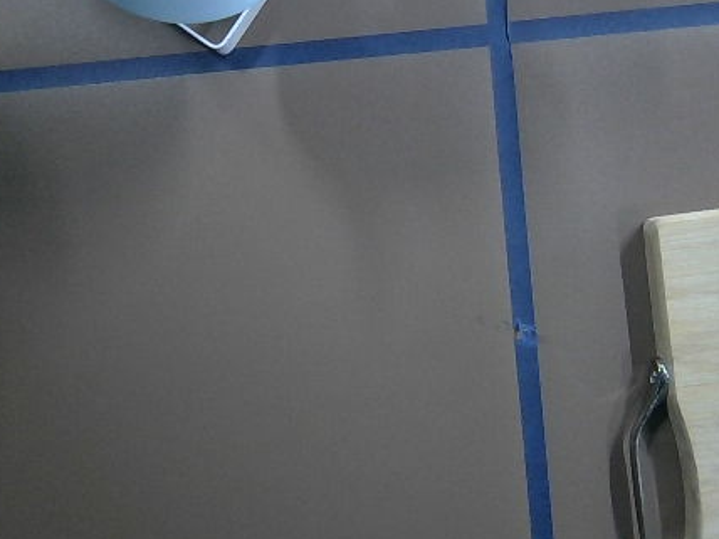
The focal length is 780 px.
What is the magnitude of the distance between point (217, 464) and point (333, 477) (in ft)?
0.168

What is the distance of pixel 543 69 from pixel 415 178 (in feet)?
0.242

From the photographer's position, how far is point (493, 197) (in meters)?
0.341

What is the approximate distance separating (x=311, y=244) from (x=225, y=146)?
57 millimetres

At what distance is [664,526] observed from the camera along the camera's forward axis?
344 mm

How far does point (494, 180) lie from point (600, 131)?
0.051 m

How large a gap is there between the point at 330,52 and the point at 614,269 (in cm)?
15.7

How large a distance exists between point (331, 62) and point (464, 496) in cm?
20.0

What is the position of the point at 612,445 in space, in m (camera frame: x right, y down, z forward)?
(0.111, 0.078, 0.344)

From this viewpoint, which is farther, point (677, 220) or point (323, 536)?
point (323, 536)

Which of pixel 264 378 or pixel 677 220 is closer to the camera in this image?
pixel 677 220

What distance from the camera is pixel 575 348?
34.3 centimetres

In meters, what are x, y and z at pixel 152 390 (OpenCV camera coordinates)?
(-0.091, 0.053, 0.348)

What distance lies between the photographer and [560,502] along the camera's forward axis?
1.135 ft

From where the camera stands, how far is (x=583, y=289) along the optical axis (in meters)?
0.342

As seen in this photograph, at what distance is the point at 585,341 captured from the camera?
1.124 feet

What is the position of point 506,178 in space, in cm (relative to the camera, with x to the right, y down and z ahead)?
(6.5, -4.0, 34.2)

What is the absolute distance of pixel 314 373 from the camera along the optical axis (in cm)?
34.6

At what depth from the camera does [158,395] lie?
0.348m

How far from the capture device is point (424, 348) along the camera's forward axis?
0.345 m
